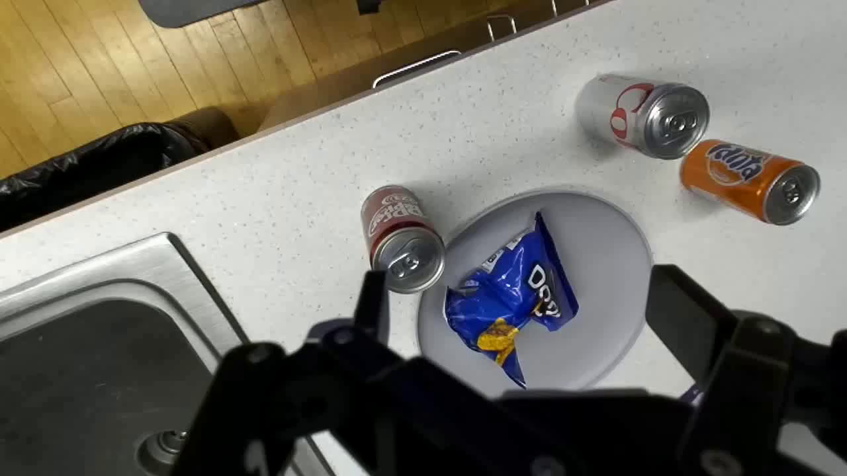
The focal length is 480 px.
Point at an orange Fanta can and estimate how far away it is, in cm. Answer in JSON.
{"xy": [765, 184], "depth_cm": 40.1}
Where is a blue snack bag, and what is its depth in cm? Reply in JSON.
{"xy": [516, 291], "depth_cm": 44.3}
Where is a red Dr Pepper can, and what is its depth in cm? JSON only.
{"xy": [404, 242], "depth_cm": 34.7}
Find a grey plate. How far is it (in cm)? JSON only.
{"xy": [566, 357], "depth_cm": 55.2}
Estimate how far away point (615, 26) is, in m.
0.43
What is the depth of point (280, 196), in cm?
42.0
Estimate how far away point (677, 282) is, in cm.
14.1
